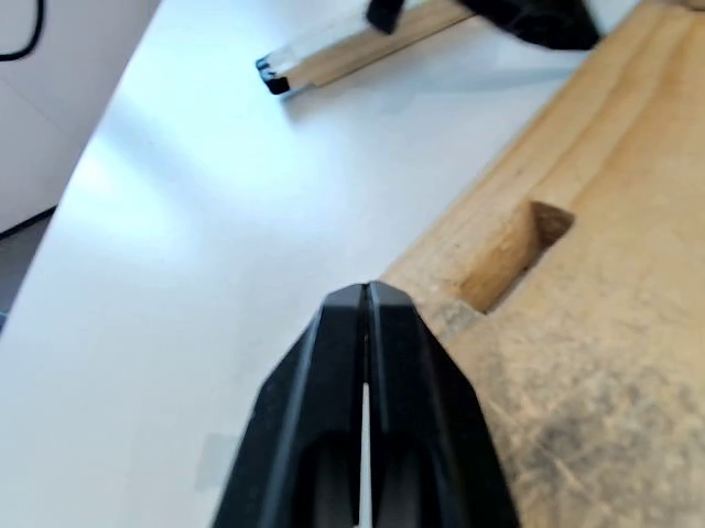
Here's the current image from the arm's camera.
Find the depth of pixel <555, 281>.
About 9.6 cm.
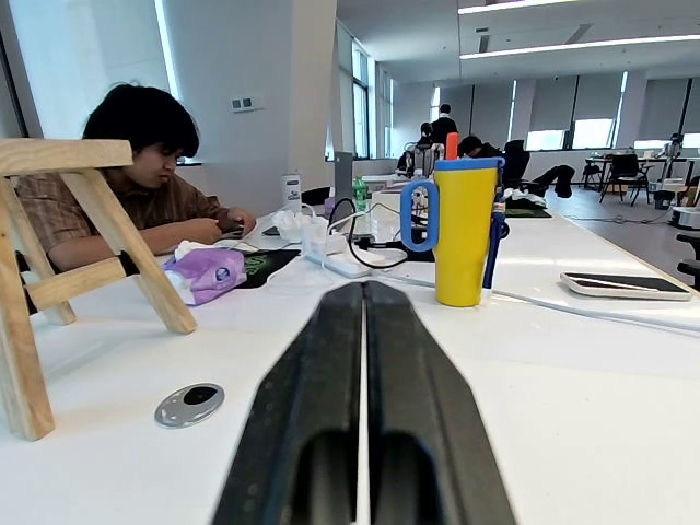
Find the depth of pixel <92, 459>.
About 25.4 cm.
